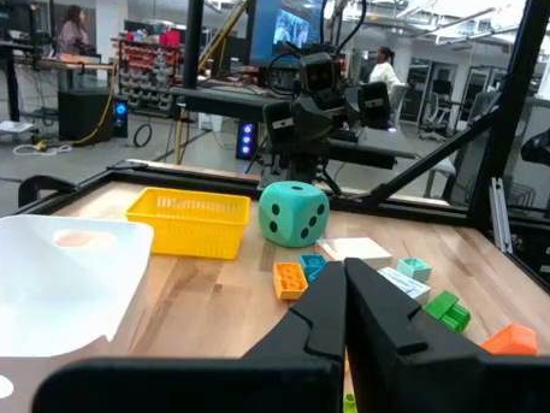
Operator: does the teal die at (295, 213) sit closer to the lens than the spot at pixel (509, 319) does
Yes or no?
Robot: no
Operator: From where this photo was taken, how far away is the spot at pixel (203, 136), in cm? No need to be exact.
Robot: The depth is 517 centimetres.
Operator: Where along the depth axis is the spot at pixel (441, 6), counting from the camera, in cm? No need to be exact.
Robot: Somewhere near 390 centimetres.
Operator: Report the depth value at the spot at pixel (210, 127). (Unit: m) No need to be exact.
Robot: Approximately 5.32 metres.
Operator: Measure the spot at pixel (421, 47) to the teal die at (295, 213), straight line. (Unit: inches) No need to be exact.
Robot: ~167 inches
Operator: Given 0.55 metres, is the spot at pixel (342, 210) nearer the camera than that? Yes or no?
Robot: no
